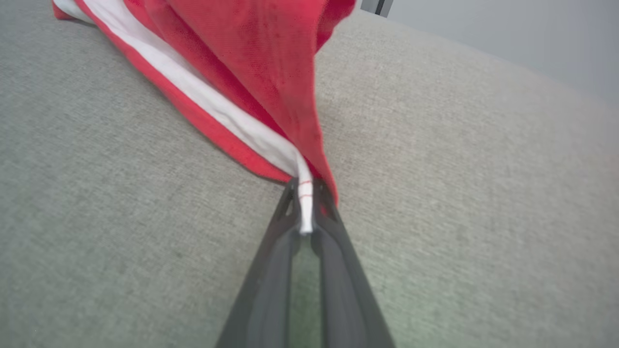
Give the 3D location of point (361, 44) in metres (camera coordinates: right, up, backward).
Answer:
(0.046, 0.106, -0.198)

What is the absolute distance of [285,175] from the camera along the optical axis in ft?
0.355

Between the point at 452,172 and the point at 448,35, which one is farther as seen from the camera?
the point at 448,35

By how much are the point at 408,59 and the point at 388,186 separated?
0.138 metres

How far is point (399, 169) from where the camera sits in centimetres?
12.0

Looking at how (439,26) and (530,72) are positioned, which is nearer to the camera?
(530,72)

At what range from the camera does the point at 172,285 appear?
0.268 feet

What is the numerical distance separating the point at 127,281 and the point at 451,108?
7.78 inches

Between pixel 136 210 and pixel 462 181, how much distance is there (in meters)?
0.152

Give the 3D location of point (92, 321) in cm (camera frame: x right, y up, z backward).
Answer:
(-7.1, -5.0, -7.3)

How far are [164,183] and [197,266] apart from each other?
0.039m

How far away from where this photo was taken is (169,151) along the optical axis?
109 mm

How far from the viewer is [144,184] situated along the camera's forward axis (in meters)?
0.099

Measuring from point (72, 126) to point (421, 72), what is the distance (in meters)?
0.224

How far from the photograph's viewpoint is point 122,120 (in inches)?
4.55

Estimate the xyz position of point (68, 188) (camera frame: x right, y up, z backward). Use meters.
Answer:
(-0.100, -0.008, -0.095)

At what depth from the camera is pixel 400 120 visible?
142 millimetres

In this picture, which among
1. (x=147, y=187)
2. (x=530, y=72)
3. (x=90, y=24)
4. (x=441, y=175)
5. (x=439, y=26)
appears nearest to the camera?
(x=147, y=187)

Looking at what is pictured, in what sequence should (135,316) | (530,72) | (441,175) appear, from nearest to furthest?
(135,316) → (441,175) → (530,72)

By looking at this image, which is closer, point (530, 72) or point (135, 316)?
point (135, 316)

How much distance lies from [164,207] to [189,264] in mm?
27

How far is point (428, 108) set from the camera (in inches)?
6.08

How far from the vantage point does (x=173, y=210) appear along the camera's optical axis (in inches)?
3.75
